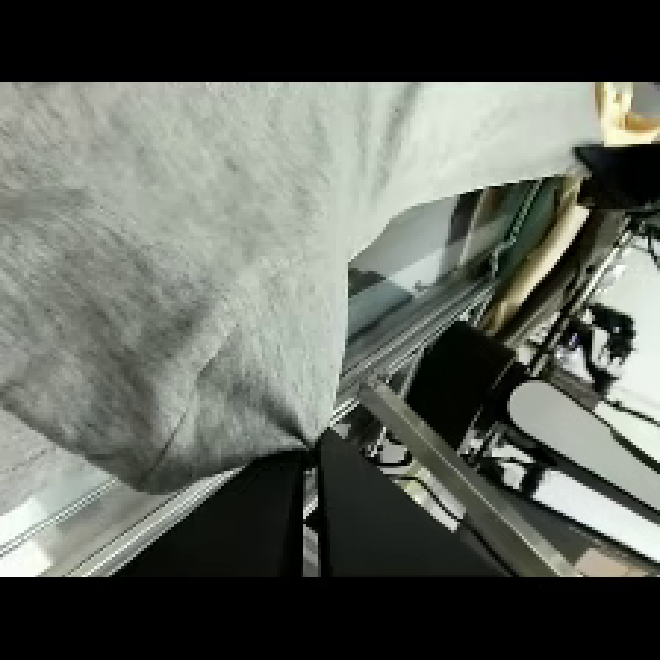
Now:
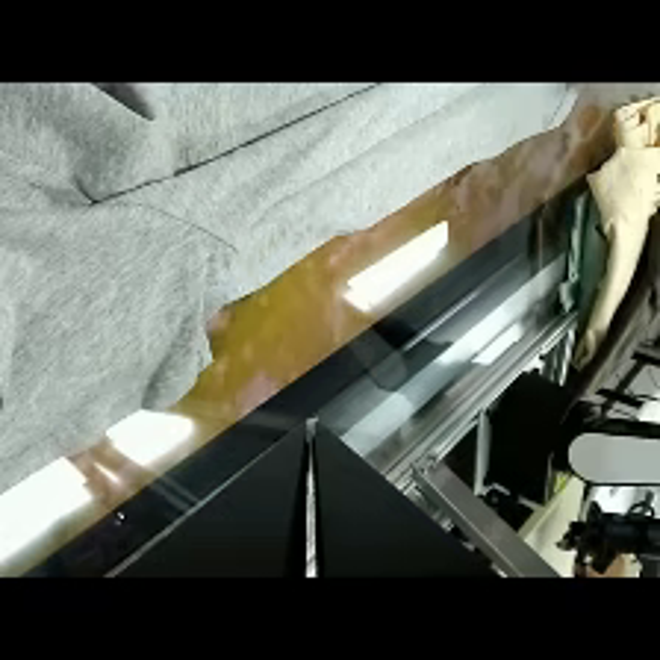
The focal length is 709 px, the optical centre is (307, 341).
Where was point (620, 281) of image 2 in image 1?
[550, 258]
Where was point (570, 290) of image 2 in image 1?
[499, 254]
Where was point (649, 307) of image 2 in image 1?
[563, 293]
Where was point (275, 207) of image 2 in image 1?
out of view
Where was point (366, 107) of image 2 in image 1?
out of view
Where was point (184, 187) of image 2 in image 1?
out of view
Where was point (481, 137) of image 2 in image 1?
out of view
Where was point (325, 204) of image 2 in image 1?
out of view
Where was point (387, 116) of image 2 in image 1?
out of view
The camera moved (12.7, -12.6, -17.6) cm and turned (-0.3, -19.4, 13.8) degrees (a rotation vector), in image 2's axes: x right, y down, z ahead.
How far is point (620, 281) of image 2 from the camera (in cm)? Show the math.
Match in image 1: (550, 258)
Lens distortion: small
With the camera's turn undone = (550, 258) rotated by (0.3, 19.4, -13.8) degrees = (829, 138)
Disparity in x = 829 − 620 = 209 px
Pixels from centre = 829 − 307 = 522 px
Depth = (focal length × move right − pixels from centre × move ahead) ÷ disparity = (709 × 12.7 − 522 × (-17.6)) ÷ 209 = (9004.3 − (-9187.2)) ÷ 209 = 18191.5 ÷ 209 = 87.0 cm
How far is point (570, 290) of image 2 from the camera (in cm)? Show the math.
Match in image 1: (499, 254)
Lens distortion: small
With the camera's turn undone = (499, 254) rotated by (0.3, 19.4, -13.8) degrees = (759, 153)
Disparity in x = 759 − 570 = 189 px
Pixels from centre = 759 − 307 = 452 px
Depth = (focal length × move right − pixels from centre × move ahead) ÷ disparity = (709 × 12.7 − 452 × (-17.6)) ÷ 189 = (9004.3 − (-7955.2)) ÷ 189 = 16959.5 ÷ 189 = 89.7 cm
